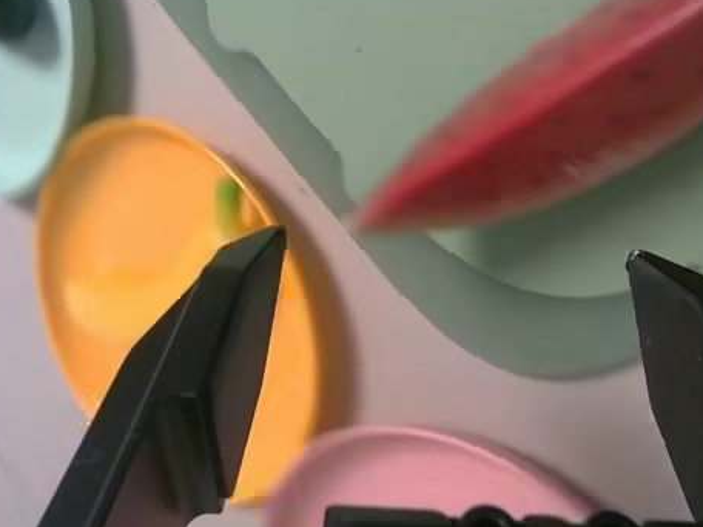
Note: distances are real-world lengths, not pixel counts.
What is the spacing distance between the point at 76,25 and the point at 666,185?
0.27 meters

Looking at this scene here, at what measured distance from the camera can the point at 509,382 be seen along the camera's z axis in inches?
9.28

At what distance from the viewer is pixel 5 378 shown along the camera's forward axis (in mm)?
455

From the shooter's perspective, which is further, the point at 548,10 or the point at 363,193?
the point at 363,193

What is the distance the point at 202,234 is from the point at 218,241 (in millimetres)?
14

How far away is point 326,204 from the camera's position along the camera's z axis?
0.26m

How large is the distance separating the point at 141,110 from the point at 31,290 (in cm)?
16.9

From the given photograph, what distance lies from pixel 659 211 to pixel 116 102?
262mm

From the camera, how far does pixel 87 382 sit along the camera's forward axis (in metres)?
0.36

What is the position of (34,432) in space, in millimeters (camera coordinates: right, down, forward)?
(-220, 117, 449)

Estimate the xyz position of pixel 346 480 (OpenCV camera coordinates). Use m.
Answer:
(-0.002, 0.097, 0.280)

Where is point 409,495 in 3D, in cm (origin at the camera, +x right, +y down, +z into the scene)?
(2.6, 10.1, 27.0)

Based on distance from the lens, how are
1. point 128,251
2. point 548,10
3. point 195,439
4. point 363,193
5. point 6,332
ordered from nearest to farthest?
point 195,439 < point 548,10 < point 363,193 < point 128,251 < point 6,332

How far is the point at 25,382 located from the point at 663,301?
44.2 cm

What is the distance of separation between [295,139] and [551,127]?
0.14m

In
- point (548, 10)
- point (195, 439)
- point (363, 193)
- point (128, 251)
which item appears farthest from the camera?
point (128, 251)

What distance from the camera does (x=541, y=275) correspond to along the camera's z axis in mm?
218

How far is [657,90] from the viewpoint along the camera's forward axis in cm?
13.3

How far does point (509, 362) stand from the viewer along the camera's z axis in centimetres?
23.4

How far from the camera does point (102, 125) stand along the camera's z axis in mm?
305

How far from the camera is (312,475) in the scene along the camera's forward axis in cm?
28.0

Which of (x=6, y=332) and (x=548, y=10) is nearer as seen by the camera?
(x=548, y=10)
